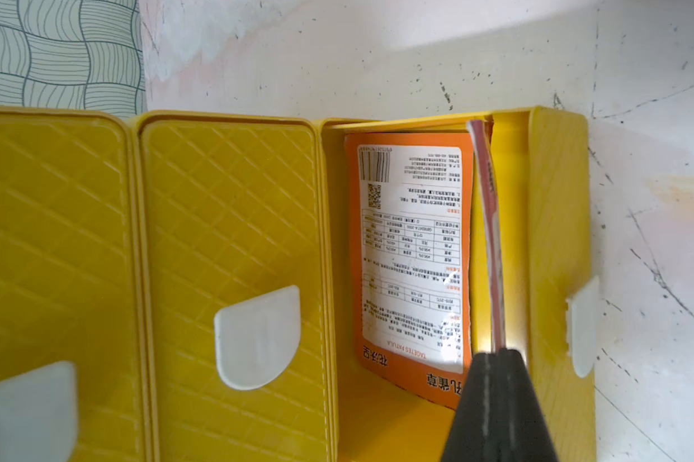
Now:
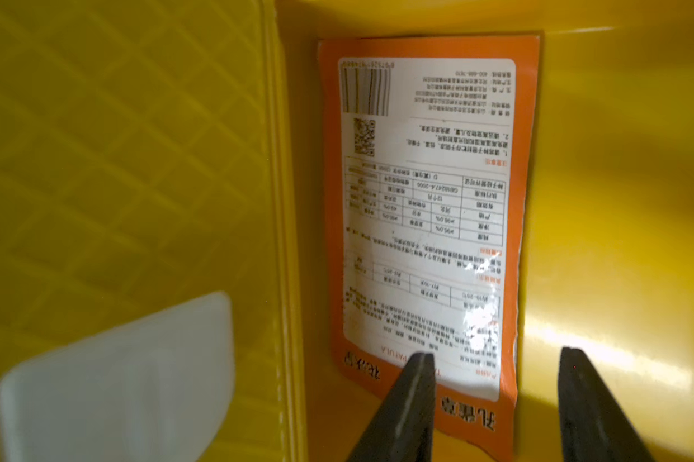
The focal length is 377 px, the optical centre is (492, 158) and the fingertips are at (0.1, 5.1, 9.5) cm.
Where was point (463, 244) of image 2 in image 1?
[436, 265]
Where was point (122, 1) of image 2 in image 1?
[256, 149]
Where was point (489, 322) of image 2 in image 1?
[454, 317]
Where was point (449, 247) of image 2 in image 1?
[427, 267]
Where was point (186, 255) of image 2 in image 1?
[279, 267]
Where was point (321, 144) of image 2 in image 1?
[346, 201]
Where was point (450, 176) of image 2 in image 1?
[427, 220]
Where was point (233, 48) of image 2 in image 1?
[301, 161]
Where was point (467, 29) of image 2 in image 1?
[432, 129]
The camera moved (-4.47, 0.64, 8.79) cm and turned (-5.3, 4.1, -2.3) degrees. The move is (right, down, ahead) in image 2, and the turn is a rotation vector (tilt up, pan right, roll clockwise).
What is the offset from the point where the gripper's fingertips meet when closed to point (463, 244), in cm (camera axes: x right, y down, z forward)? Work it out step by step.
In image 1: (436, 265)
Lens distortion: small
Corrected for the turn = (436, 265) rotated by (5.3, -4.1, 2.3) degrees = (406, 227)
Shift in x = 406 - 463 = -57 px
Pixels from centre = 406 - 492 = -86 px
Depth = (focal length × move right - pixels from centre × move ahead) / shift = (377 × (-4.47) - (-86) × 8.79) / (-57) = (-1685.19 - (-755.94)) / (-57) = -929.25 / (-57) = 16.3 cm
Right of the camera ≈ -1.3 cm
Down from the camera ≈ 3.5 cm
Offset = (right, down, depth) - fingertips = (-1.3, 3.5, 16.3) - (0.1, 5.1, 9.5) = (-1.4, -1.6, 6.8) cm
Is that point where the fingertips would close? no
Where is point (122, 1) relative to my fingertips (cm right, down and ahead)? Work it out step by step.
In image 1: (256, 149)
Lens distortion: small, but non-square pixels can throw off triangulation
Estimated depth ≈ 7.8 cm
Right of the camera ≈ -7.7 cm
Down from the camera ≈ -3.0 cm
Offset = (right, down, depth) - fingertips = (-7.7, -3.0, 7.8) - (0.1, 5.1, 9.5) = (-7.8, -8.1, -1.7) cm
Is that point where the fingertips would close? no
